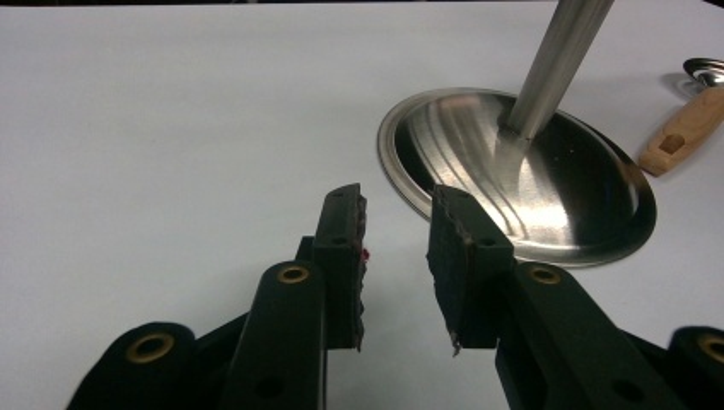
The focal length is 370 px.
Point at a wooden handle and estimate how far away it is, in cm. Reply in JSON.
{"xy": [692, 123], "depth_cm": 22.0}
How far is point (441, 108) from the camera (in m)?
0.228
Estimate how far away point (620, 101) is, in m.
0.270
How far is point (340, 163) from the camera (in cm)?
18.8
